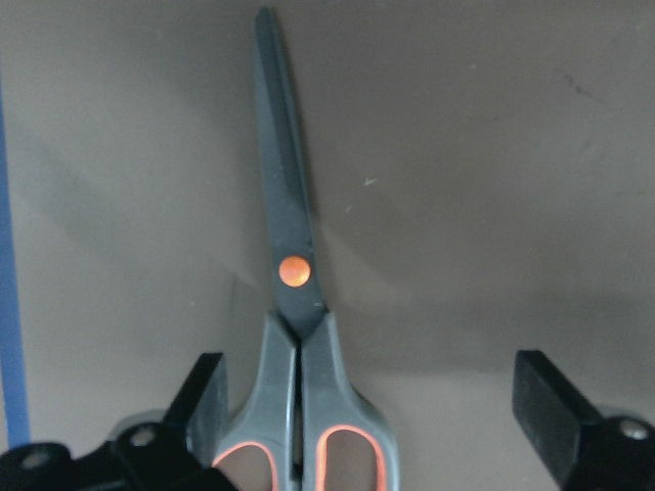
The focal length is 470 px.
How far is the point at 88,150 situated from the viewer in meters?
0.153

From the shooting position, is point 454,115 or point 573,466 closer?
point 573,466

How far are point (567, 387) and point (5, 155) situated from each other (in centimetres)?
18.1

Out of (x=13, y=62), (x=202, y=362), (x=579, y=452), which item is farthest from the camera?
(x=13, y=62)

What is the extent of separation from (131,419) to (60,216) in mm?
74

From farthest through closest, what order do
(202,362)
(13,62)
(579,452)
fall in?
(13,62) → (202,362) → (579,452)

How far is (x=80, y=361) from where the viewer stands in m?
0.164

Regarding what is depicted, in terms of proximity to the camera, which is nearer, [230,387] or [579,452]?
[579,452]

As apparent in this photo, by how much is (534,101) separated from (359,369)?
0.098 metres

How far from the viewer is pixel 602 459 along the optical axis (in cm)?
9.2

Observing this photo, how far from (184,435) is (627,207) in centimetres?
13.5

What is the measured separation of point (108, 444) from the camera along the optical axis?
9.8cm

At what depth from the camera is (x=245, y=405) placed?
0.158 metres

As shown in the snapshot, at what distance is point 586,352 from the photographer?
146mm

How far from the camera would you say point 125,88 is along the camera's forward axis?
0.149 metres

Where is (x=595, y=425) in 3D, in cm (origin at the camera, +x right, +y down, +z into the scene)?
(5.6, 3.9, 10.0)

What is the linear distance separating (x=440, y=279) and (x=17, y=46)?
0.153m

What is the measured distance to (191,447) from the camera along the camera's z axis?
0.103 m

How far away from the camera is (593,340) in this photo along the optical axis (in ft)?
0.477

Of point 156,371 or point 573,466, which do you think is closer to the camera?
point 573,466

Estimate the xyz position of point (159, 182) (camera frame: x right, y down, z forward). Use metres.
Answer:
(-0.056, -0.020, 0.152)

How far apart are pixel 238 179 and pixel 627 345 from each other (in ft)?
0.429

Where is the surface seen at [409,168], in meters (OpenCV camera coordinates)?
(0.024, -0.023, 0.143)
